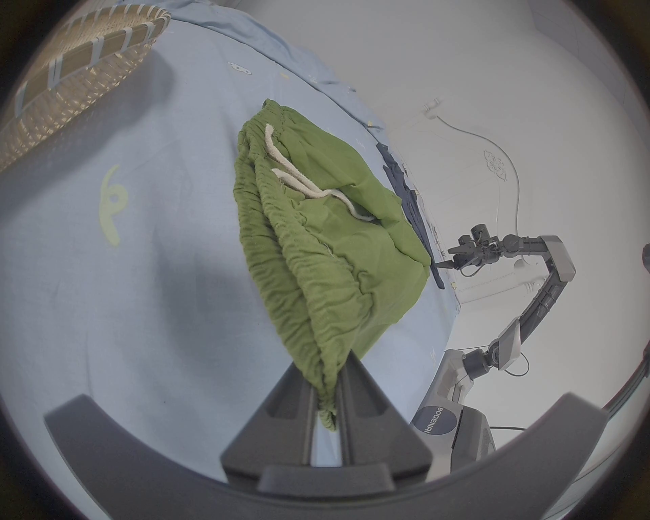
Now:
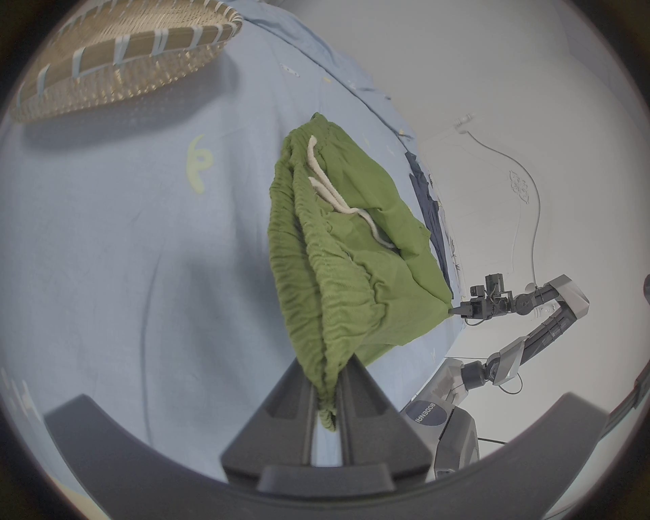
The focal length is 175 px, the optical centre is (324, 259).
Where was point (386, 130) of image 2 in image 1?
[354, 122]
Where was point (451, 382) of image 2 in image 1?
[454, 375]
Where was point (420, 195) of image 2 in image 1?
[396, 187]
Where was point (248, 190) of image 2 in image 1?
[178, 224]
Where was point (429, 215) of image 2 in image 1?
[407, 206]
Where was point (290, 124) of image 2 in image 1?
[236, 127]
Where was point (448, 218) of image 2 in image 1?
[427, 206]
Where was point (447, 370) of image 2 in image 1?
[448, 363]
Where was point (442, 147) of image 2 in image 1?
[413, 134]
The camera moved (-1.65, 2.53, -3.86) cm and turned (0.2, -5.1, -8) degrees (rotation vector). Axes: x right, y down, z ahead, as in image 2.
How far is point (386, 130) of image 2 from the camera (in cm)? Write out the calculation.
Same point in image 1: (354, 122)
Lens distortion: too large to triangulate
Depth by eye ≈ 62.6 cm
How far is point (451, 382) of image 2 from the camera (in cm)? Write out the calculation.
Same point in image 1: (454, 375)
Lens distortion: too large to triangulate
Depth by eye ≈ 36.5 cm
